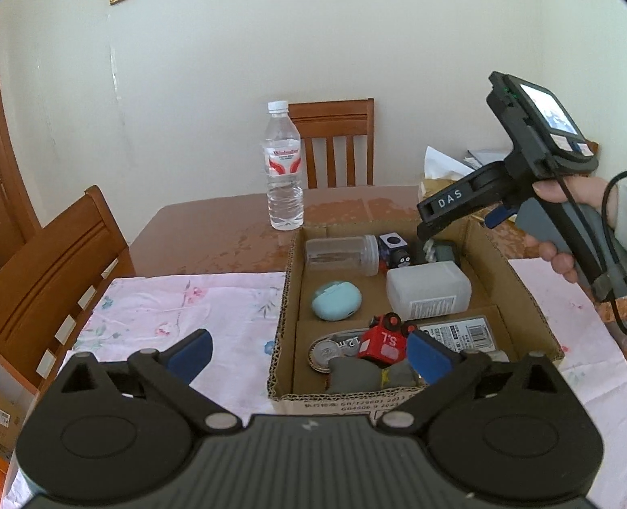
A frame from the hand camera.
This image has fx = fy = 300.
<question>Which would the camera see as farther away: the point at (187, 28) or the point at (129, 302)? Format: JSON</question>
<answer>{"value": "point at (187, 28)"}</answer>
<question>So how far away from us is the point at (183, 264) in this picture, in centimetres? Round it. Format: JSON</question>
<answer>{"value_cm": 47}</answer>
<question>Would the point at (424, 314) be farther from the viewpoint than the point at (333, 386)? Format: JSON</question>
<answer>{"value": true}</answer>
<question>Which is farther out, the point at (340, 294) or the point at (407, 413)? Format: JSON</question>
<answer>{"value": "point at (340, 294)"}</answer>
<question>The point at (424, 314) to the point at (407, 413), how far, in centimetres? Round it. Format: JSON</question>
<answer>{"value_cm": 26}</answer>
<question>how far away is the point at (340, 294) from the point at (187, 28)
(in centimetres) Round it. Format: JSON</question>
<answer>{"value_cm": 126}</answer>
<question>How distant is the point at (183, 264) from the point at (129, 302), in centimetres? Round it. Format: JSON</question>
<answer>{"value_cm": 11}</answer>
